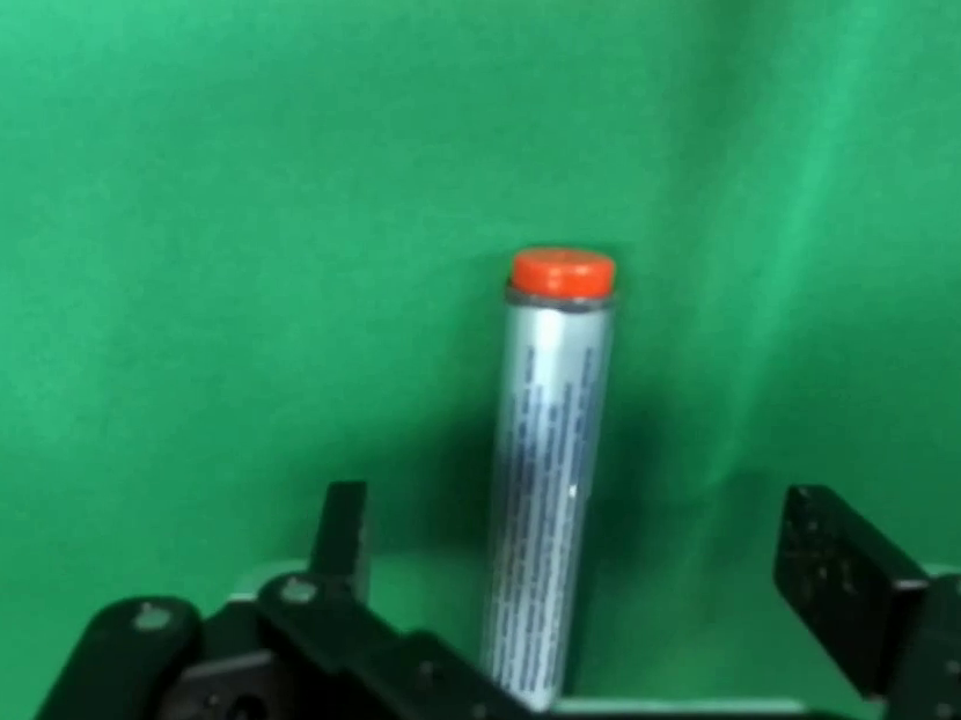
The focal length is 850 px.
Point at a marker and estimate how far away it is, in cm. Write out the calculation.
Pixel: (550, 464)
Endpoints: (493, 474), (591, 482)
Size in the image = sqrt((591 - 493)^2 + (482 - 474)^2) = 98 px
True size ≈ 1.7 cm
Distance from the camera = focal length * true size / size in the image = 850 * 1.7 / 98 = 14.7 cm
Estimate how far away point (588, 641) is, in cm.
18.1
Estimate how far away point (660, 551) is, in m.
0.173
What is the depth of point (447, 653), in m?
0.097
